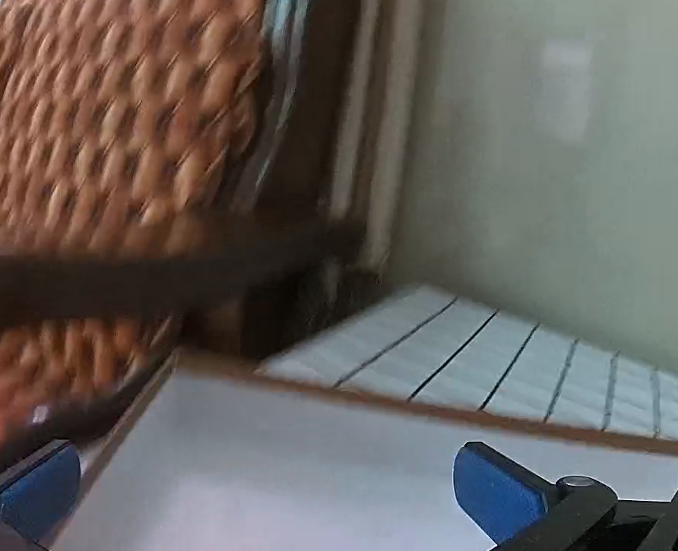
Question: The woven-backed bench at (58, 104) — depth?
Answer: about 64.4 cm

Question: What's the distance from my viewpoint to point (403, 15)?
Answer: about 60.2 cm

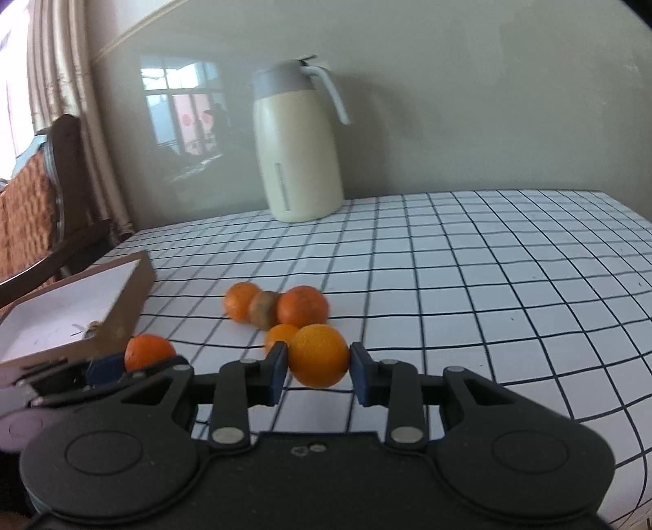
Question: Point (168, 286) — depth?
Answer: about 38.1 cm

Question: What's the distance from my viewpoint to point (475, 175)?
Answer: about 51.3 cm

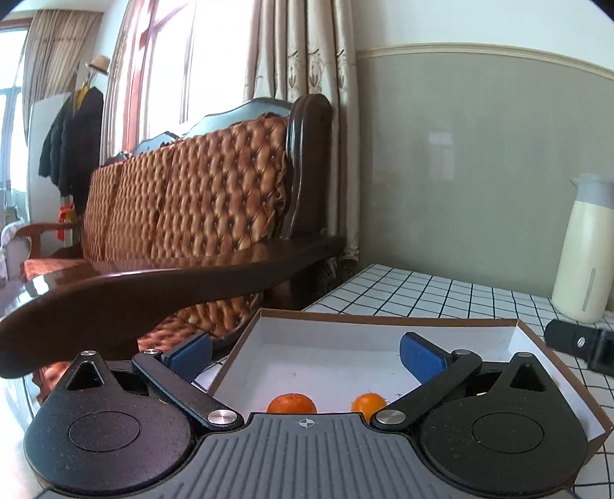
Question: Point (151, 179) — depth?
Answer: about 88.0 cm

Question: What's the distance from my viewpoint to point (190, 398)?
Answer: about 6.7 cm

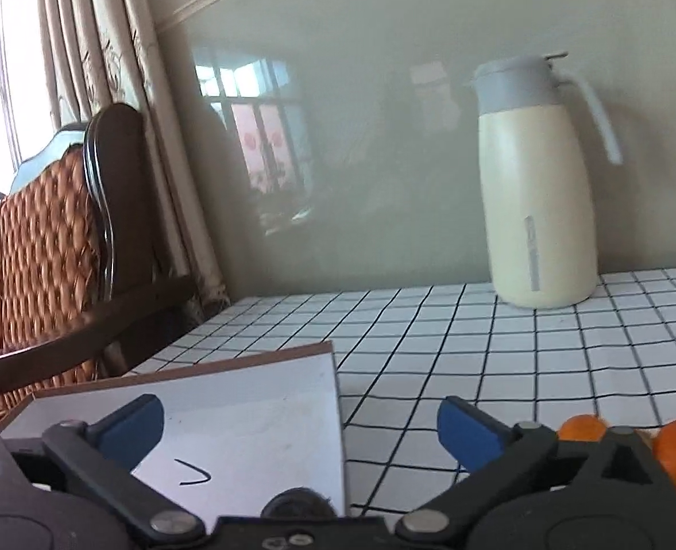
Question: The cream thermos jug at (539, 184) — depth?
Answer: about 40.1 cm

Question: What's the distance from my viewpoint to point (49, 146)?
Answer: about 74.2 cm

